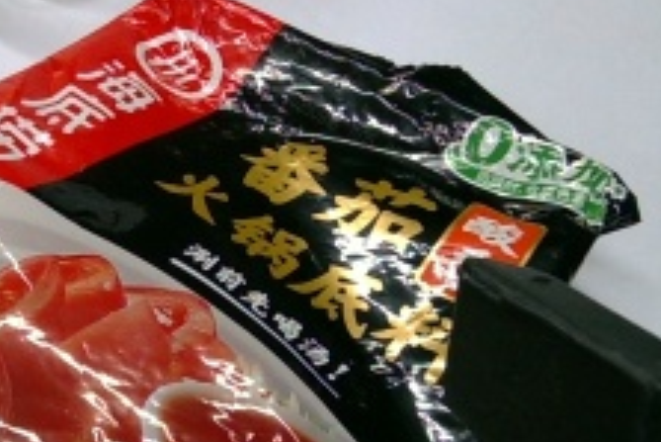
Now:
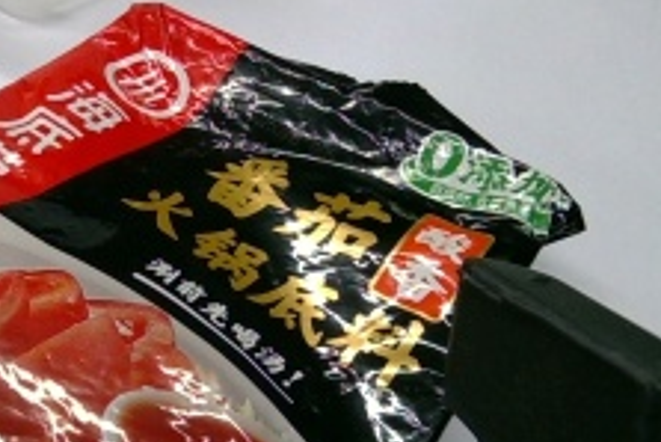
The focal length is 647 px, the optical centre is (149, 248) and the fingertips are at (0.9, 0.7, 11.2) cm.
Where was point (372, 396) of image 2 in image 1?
[421, 392]
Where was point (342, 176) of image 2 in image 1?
[383, 162]
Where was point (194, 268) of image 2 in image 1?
[232, 254]
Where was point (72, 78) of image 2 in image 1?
[102, 57]
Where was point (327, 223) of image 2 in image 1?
[369, 211]
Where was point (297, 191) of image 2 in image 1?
[337, 176]
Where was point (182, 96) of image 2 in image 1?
[215, 78]
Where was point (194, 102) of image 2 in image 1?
[227, 84]
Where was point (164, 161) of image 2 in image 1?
[198, 144]
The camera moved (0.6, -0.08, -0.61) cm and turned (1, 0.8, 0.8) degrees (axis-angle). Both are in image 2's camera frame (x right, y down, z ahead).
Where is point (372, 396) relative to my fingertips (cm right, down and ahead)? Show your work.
In image 1: (421, 392)
Lens distortion: small
With the camera's turn undone = (421, 392) rotated by (-1, -0.8, -0.8) degrees = (414, 399)
Shift in x = 414 - 372 = 42 px
Pixels from centre = 414 - 149 = 265 px
Depth = (focal length * move right - pixels from centre * move ahead) / shift = (647 * 0.6 - 265 * (-0.61)) / 42 = (388.2 - (-161.65)) / 42 = 549.85 / 42 = 13.1 cm
Right of the camera = (x - centre x) * depth / focal length = (372 - 149) * 13.1 / 647 = 4.5 cm
Down from the camera = (y - centre y) * depth / focal length = (396 - 248) * 13.1 / 647 = 3.0 cm
From the fingertips = (right, down, depth) - fingertips = (4.5, 3.0, 13.1) - (0.9, 0.7, 11.2) = (3.6, 2.3, 1.9) cm
Between the fingers? no
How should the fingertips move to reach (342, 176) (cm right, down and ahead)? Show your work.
In image 1: (383, 162)
Lens distortion: small
With the camera's turn undone = (383, 162) rotated by (-1, -0.8, -0.8) degrees = (371, 171)
Shift in x = 371 - 342 = 29 px
Pixels from centre = 371 - 149 = 222 px
Depth = (focal length * move right - pixels from centre * move ahead) / shift = (647 * 0.6 - 222 * (-0.61)) / 29 = (388.2 - (-135.42)) / 29 = 523.62 / 29 = 18.1 cm
Right of the camera = (x - centre x) * depth / focal length = (342 - 149) * 18.1 / 647 = 5.4 cm
Down from the camera = (y - centre y) * depth / focal length = (176 - 248) * 18.1 / 647 = -2.0 cm
From the fingertips = (right, down, depth) - fingertips = (5.4, -2.0, 18.1) - (0.9, 0.7, 11.2) = (4.5, -2.7, 6.9) cm
Between the fingers? no
